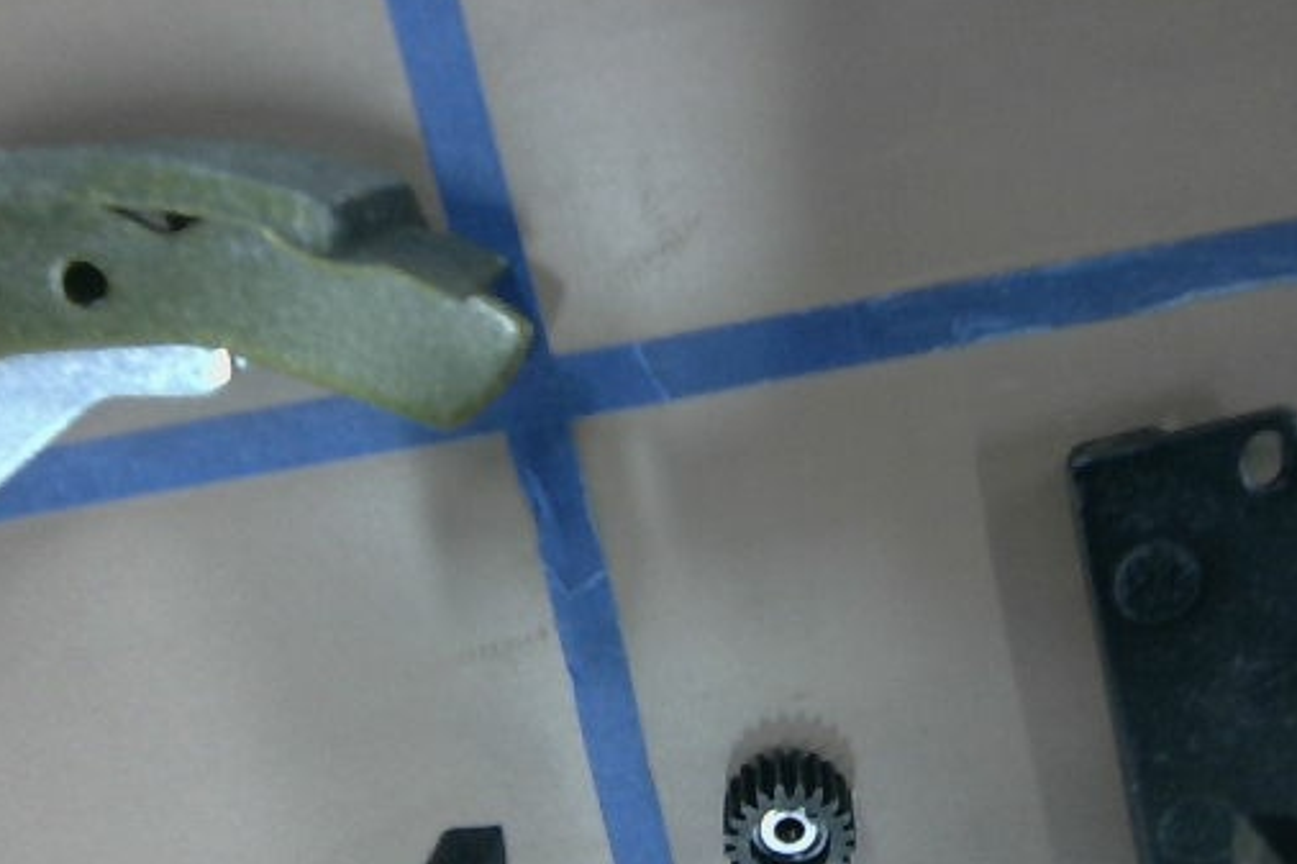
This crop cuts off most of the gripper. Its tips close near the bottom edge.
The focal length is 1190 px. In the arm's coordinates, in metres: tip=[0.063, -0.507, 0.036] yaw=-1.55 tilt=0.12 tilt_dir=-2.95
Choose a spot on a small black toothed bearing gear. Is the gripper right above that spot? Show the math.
Small black toothed bearing gear: at (790, 806)
Spot straight below the gripper: (842, 713)
Error right in the image: about -0.008 m
Error up in the image: about -0.011 m
Image right, in the arm's axes = (cos(yaw), sin(yaw)) = (cos(-1.55), sin(-1.55)) = (0.021, -1.000)
Image up, in the arm's axes = (-sin(yaw), cos(yaw)) = (1.000, 0.021)
Move = error right * image right + error up * image up = -0.008 * (0.021, -1.000) + (-0.011) * (1.000, 0.021) = (-0.011, 0.008) m
New position = tip + move = (0.063, -0.507) + (-0.011, 0.008) = (0.052, -0.499) m
Distance to move = sqrt((-0.011)^2 + 0.008^2) = 0.014 m
Lined up (within 0.02 m)? 0.014 < 0.02, so yes
